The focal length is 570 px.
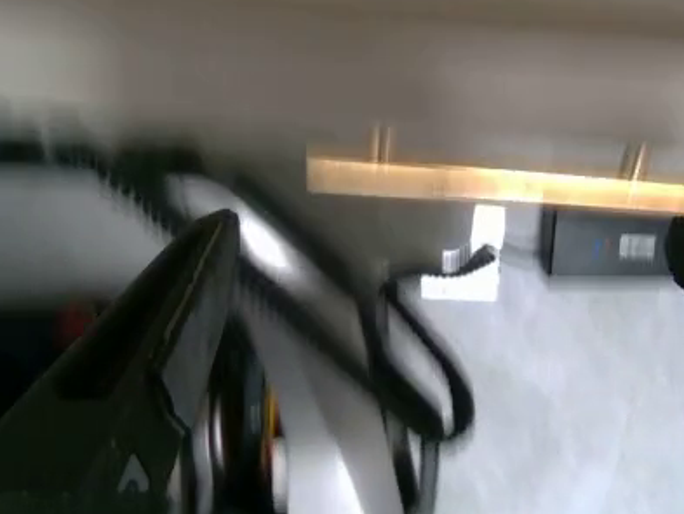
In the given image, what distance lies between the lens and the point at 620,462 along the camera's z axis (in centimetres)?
83.3

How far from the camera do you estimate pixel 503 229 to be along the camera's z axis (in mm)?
685

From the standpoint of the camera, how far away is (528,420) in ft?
2.66

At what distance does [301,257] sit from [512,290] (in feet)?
1.13

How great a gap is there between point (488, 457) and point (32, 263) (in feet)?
2.17

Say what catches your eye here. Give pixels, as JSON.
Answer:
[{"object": "gold handle", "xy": [503, 185]}]

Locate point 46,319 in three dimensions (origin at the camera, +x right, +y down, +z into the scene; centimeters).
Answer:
(-26.0, 5.5, 53.7)

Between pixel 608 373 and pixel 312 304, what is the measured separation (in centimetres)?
49.9

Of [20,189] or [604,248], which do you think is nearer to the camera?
[20,189]

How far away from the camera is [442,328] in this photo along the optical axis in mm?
755

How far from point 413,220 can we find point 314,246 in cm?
22.5

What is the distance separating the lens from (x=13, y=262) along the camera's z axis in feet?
1.69

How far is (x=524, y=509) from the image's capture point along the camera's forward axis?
2.937ft

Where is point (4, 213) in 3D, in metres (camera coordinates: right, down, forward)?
(-0.273, -0.036, 0.496)

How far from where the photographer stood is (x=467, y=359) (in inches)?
30.42

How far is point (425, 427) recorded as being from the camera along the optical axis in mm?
546

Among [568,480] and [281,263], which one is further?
[568,480]
